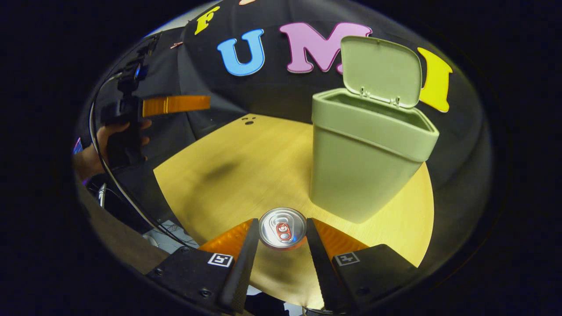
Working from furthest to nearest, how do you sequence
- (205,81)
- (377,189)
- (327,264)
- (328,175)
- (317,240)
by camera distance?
(205,81)
(328,175)
(377,189)
(317,240)
(327,264)

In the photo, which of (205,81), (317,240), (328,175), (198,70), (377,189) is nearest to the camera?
(317,240)

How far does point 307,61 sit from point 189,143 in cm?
95.9

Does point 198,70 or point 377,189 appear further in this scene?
point 198,70

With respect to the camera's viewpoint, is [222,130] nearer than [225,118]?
Yes

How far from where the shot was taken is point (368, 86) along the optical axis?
24.1 centimetres

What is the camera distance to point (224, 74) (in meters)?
0.598

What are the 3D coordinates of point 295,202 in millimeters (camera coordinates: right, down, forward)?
(36, 114, 338)

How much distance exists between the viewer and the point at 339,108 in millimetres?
157

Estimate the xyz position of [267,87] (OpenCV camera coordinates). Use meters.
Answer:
(-0.066, -0.414, 0.597)

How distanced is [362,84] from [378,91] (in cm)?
4.4

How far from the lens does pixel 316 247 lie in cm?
8.6

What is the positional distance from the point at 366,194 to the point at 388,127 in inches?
5.35

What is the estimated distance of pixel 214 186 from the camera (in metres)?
0.395

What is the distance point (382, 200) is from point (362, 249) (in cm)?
16.1

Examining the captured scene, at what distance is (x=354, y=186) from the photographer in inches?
8.30

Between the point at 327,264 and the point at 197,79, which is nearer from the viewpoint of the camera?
the point at 327,264

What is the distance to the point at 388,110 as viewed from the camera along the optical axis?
241 millimetres

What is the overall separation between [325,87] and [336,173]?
434 mm

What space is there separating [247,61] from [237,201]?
670 millimetres

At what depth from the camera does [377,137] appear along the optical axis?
13.8cm

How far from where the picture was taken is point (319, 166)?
244 millimetres

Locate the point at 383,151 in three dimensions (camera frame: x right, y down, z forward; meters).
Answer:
(0.129, -0.016, 0.141)
